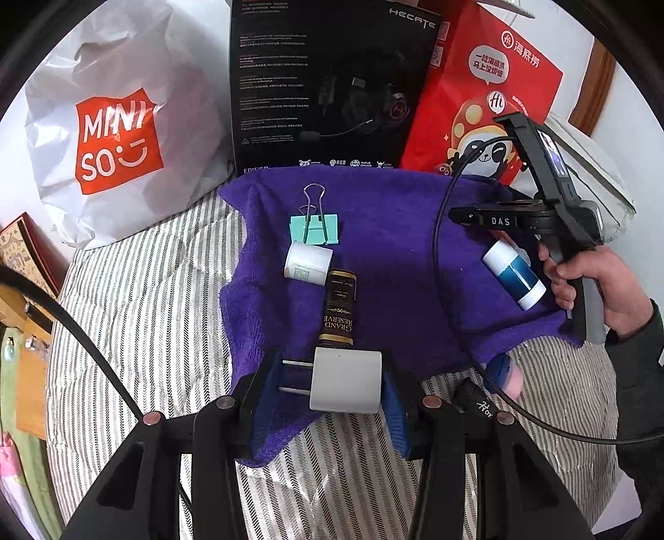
Find the true width of the white plug adapter seen at (346, 386).
=> Just about 2.8 centimetres.
How far off is the purple towel seen at (398, 258) from whoever took this picture?
=> Roughly 22.7 centimetres from the viewpoint.
Could you estimate how far the white plug adapter seen at (346, 386) is from the camera?
=> The white plug adapter seen at (346, 386) sits about 9.6 centimetres away.
Give the 3D distance separating the white plug adapter seen at (346, 386) and the purple towel seen at (398, 258).
=> roughly 15.8 centimetres
